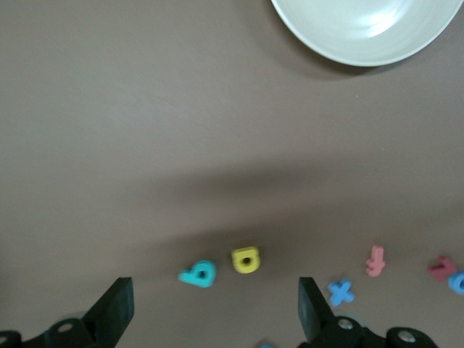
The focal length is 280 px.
[request] What is the lateral distance, with direction, from the gripper tips to the plate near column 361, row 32?
[a] 5.2 inches to the left
[b] 5.2 inches to the right
[reply] b
[request] How far does the camera sit from the plate?
[a] 6.1 inches
[b] 10.6 inches
[reply] b
[request] Should the gripper go up or down in the onboard camera view so it's aimed squarely at the plate?
[a] down
[b] up
[reply] b
